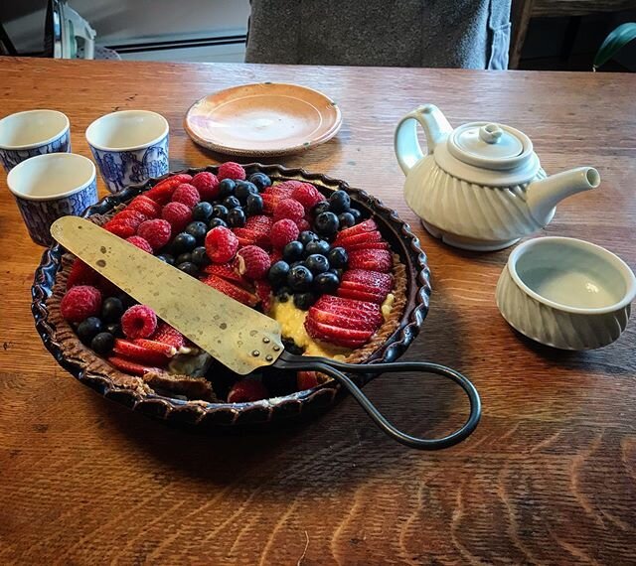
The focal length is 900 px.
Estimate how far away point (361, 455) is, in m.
0.570
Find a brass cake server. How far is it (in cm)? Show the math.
Position in the image: (233, 324)
Endpoints: (51, 234), (468, 434)
Size in the image = √((468 − 51)² + (434 − 234)²) = 462 px
Real size ≈ 29.6 cm
Distance from the camera = focal length × real size ÷ size in the image = 900 × 29.6 ÷ 462 = 57.7 cm
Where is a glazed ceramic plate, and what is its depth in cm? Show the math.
Position in the image: (263, 120)
Endpoints: (184, 124), (341, 116)
Size in the image = √((341 − 184)² + (124 − 116)²) = 157 px
Real size ≈ 15.8 cm
Distance from the camera = focal length × real size ÷ size in the image = 900 × 15.8 ÷ 157 = 90.6 cm
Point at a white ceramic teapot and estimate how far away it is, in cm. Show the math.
Position in the image: (480, 180)
Endpoints: (397, 154), (597, 186)
Size in the image = √((597 − 397)² + (186 − 154)²) = 203 px
Real size ≈ 15.6 cm
Distance from the camera = focal length × real size ÷ size in the image = 900 × 15.6 ÷ 203 = 69.2 cm
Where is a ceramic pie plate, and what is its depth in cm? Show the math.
Position in the image: (232, 411)
Endpoints: (50, 349), (428, 292)
Size in the image = √((428 − 50)² + (349 − 292)²) = 382 px
Real size ≈ 23.9 cm
Distance from the camera = focal length × real size ÷ size in the image = 900 × 23.9 ÷ 382 = 56.3 cm
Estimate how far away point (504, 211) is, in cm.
68.5
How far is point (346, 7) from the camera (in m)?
1.116
